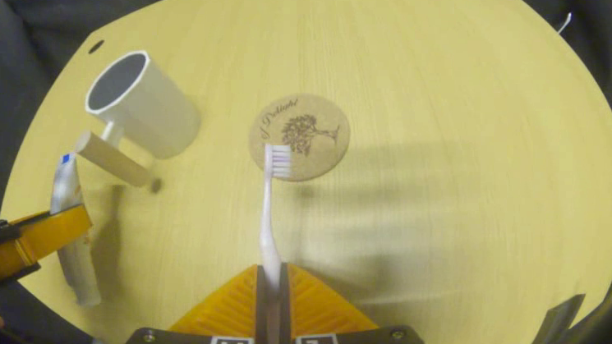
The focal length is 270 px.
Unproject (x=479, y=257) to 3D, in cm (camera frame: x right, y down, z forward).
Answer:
(12.9, 7.1, 15.3)

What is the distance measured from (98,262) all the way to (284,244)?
0.197m

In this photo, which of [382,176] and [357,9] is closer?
[382,176]

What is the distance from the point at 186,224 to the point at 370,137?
168 millimetres

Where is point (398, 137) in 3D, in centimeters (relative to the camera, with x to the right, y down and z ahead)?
(7.4, -3.0, 20.0)

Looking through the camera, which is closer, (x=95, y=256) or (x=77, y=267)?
(x=77, y=267)

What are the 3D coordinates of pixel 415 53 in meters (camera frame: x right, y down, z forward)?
(0.121, -0.138, 0.238)

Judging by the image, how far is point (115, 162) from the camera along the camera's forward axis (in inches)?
6.08

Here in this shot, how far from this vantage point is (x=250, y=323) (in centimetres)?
8.8

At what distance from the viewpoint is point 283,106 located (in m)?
0.220

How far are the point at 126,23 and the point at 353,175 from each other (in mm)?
618

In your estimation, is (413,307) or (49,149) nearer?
(413,307)

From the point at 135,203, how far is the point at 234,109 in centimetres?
14.1

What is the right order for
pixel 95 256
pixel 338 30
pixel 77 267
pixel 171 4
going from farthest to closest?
pixel 171 4
pixel 338 30
pixel 95 256
pixel 77 267

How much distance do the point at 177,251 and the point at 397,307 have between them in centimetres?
17.3

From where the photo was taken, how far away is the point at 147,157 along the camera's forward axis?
9.10 inches

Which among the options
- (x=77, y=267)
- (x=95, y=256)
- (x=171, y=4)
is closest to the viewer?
(x=77, y=267)

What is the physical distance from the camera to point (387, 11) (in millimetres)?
279

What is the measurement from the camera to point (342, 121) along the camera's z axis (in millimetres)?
208

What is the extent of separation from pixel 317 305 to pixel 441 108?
200 mm

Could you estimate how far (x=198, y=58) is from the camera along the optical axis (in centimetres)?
28.1

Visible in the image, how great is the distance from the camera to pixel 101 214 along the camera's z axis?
0.696 ft

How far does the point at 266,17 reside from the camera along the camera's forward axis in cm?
30.3
